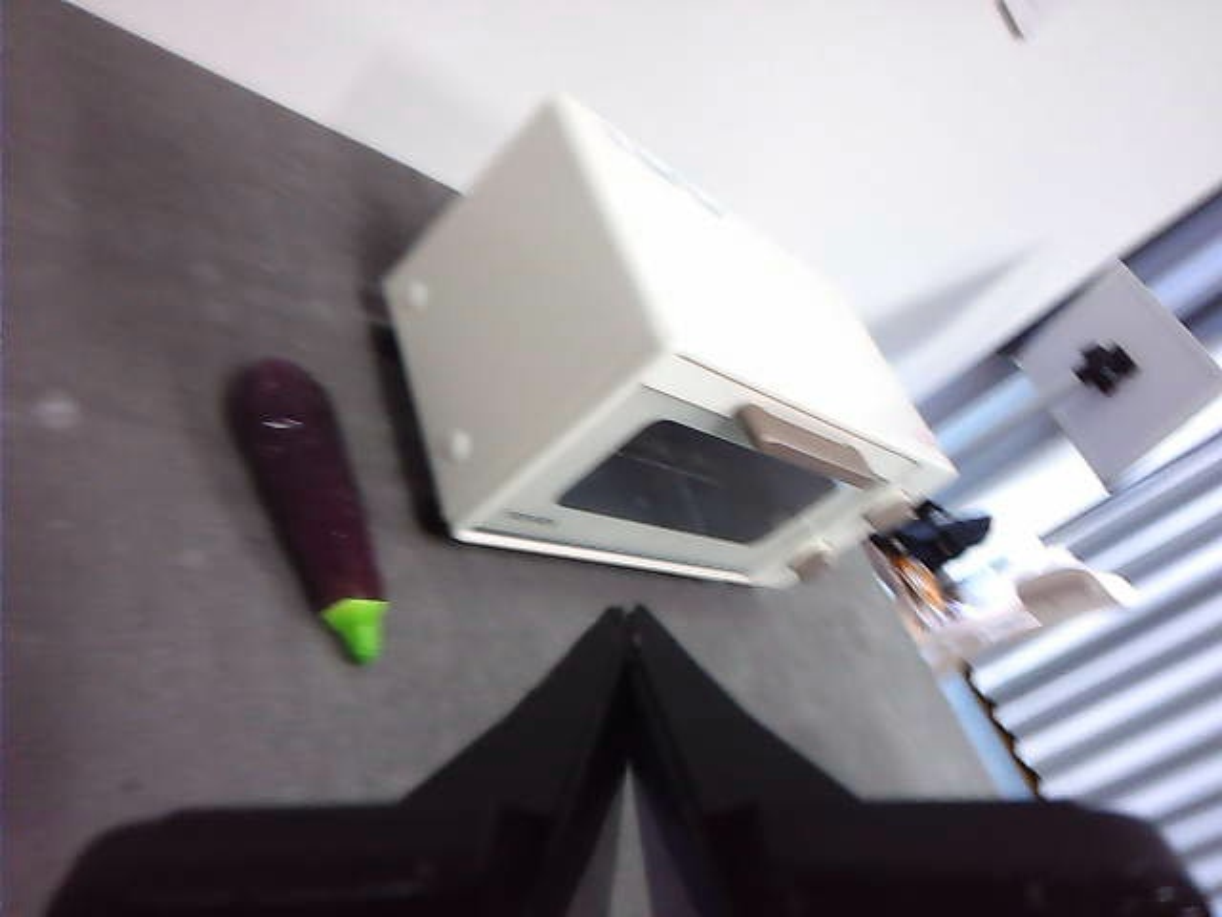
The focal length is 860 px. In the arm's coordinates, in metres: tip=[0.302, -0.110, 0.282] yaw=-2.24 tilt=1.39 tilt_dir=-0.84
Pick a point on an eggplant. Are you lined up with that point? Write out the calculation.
Eggplant: at (308, 488)
Spot straight below the gripper: below the image
Offset right in the image ≈ -0.010 m
Offset up in the image ≈ 0.255 m
Image right, in the arm's axes = (cos(yaw), sin(yaw)) = (cos(-2.24), sin(-2.24)) = (-0.620, -0.784)
Image up, in the arm's axes = (-sin(yaw), cos(yaw)) = (0.784, -0.620)
Move = offset right × image right + offset up × image up = -0.010 × (-0.620, -0.784) + 0.255 × (0.784, -0.620) = (0.206, -0.150) m
New position = tip + move = (0.302, -0.110) + (0.206, -0.150) = (0.508, -0.260) m
Length of the move = √(0.206² + (-0.150)²) = 0.255 m
Lined up (within 0.02 m)? 0.255 ≥ 0.02, so no
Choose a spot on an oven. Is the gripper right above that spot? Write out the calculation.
Oven: at (573, 323)
Spot straight below the gripper: below the image
Offset right in the image ≈ 0.048 m
Offset up in the image ≈ 0.321 m
Image right, in the arm's axes = (cos(yaw), sin(yaw)) = (cos(-2.24), sin(-2.24)) = (-0.620, -0.784)
Image up, in the arm's axes = (-sin(yaw), cos(yaw)) = (0.784, -0.620)
Move = offset right × image right + offset up × image up = 0.048 × (-0.620, -0.784) + 0.321 × (0.784, -0.620) = (0.222, -0.237) m
New position = tip + move = (0.302, -0.110) + (0.222, -0.237) = (0.524, -0.347) m
Length of the move = √(0.222² + (-0.237)²) = 0.325 m
Lined up (within 0.02 m)? 0.325 ≥ 0.02, so no
